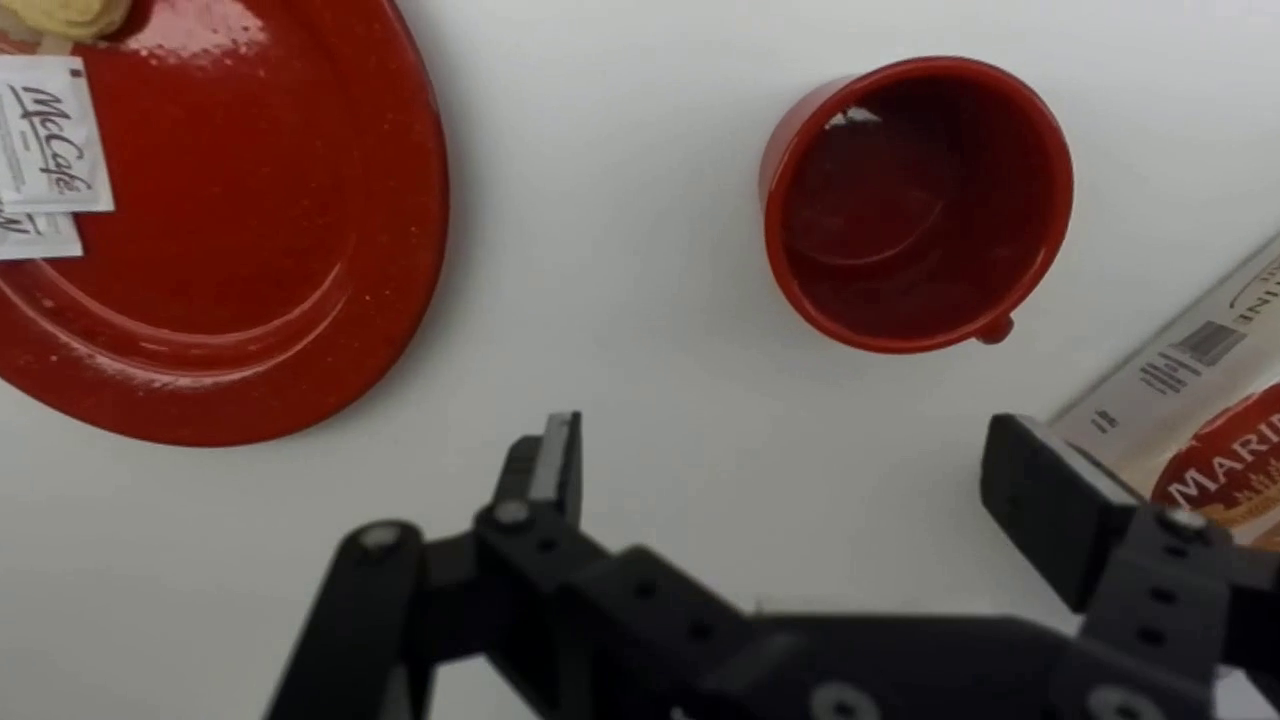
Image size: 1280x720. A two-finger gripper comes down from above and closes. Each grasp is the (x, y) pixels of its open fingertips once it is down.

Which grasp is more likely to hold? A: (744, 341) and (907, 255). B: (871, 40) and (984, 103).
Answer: A

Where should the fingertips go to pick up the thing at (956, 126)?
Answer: [[930, 119], [958, 30]]

